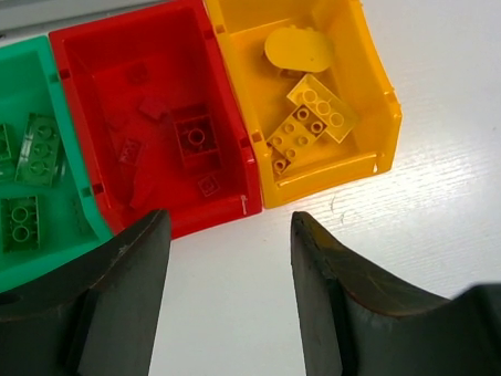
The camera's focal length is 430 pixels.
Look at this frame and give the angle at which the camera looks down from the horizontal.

84°

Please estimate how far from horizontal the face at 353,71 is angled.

84°

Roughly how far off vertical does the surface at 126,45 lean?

1°

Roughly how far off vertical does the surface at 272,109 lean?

89°

